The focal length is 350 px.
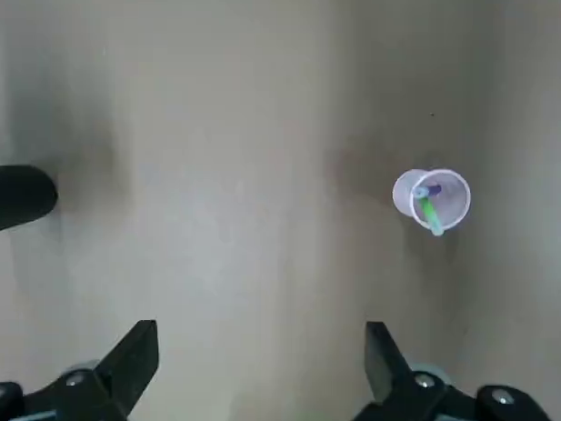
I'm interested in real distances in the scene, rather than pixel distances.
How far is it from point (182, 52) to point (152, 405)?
650 millimetres

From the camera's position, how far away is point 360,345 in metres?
0.66

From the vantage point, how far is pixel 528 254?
0.63 m

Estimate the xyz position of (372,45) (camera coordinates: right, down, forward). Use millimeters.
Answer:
(149, -270, 572)

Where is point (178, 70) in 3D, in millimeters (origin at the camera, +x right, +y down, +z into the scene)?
(-167, -230, 578)

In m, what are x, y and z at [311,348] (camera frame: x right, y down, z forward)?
(0.058, 0.260, 0.660)

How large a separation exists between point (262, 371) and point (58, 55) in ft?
2.15

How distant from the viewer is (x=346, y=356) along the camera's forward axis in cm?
66.3

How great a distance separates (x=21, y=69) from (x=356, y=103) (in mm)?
555

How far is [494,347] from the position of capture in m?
0.66

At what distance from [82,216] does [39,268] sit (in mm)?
129

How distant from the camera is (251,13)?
1.851 ft

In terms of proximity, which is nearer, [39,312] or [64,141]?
[64,141]

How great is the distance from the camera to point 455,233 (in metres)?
0.62

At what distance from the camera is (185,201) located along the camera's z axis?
61.4cm

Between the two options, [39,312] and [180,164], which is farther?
[39,312]

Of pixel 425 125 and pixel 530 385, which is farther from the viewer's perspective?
pixel 530 385

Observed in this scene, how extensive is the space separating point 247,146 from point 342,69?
0.659 feet

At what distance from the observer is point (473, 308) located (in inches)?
25.50

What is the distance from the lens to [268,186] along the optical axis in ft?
2.00

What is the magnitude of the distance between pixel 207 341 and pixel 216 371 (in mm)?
64
